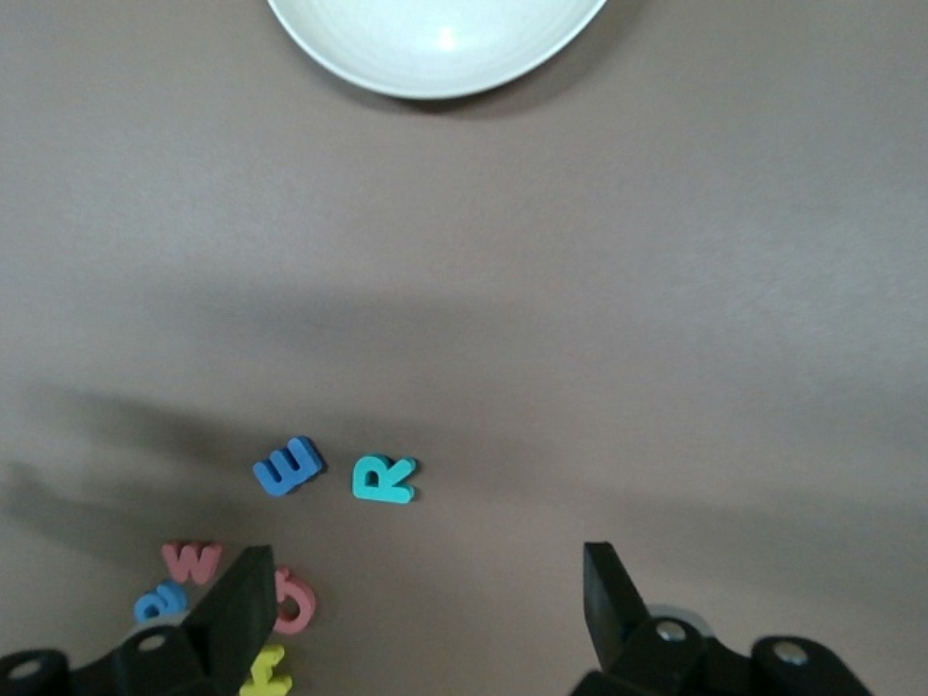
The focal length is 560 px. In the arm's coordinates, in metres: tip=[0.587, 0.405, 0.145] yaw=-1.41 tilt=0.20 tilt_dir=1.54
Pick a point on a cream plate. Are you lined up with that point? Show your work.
Cream plate: at (413, 50)
Going straight down, the gripper lands at: (496, 437)
Gap right in the image ≈ -0.040 m
Gap up in the image ≈ 0.208 m
Image right, in the arm's axes = (cos(yaw), sin(yaw)) = (cos(-1.41), sin(-1.41)) = (0.160, -0.987)
Image up, in the arm's axes = (-sin(yaw), cos(yaw)) = (0.987, 0.160)
Move = gap right * image right + gap up * image up = -0.040 * (0.160, -0.987) + 0.208 * (0.987, 0.160) = (0.199, 0.073) m
New position = tip + move = (0.587, 0.405) + (0.199, 0.073) = (0.786, 0.478) m
Length of the move = sqrt(0.199^2 + 0.073^2) = 0.212 m
Lined up (within 0.02 m)? 0.212 >= 0.02, so no
